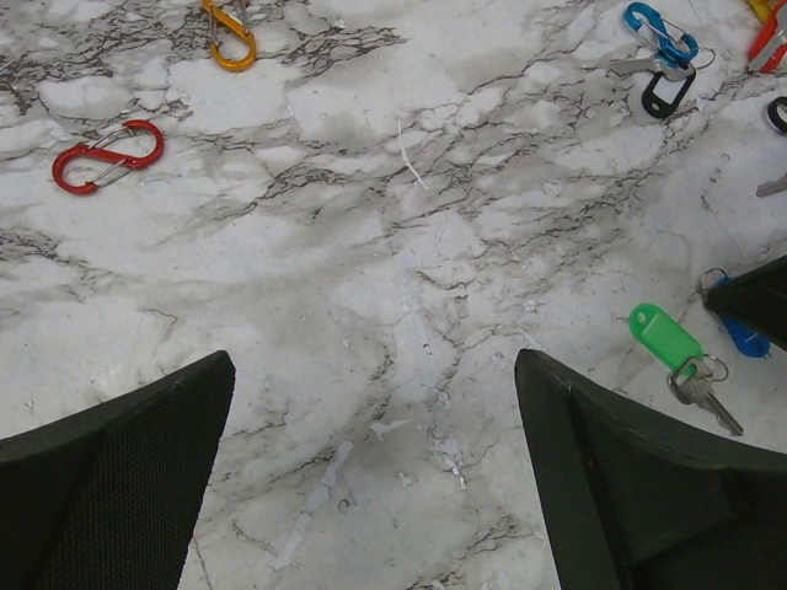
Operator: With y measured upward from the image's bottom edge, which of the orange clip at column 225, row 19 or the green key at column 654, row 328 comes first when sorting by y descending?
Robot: the orange clip
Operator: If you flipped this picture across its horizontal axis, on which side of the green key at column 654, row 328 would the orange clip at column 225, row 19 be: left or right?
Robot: left
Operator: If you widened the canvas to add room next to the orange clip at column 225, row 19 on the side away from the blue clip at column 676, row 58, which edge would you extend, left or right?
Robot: left
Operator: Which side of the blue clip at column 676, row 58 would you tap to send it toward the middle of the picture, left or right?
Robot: right
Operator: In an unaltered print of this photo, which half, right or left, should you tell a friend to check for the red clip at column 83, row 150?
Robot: left
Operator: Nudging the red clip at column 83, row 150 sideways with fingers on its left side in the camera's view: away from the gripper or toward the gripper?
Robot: toward the gripper
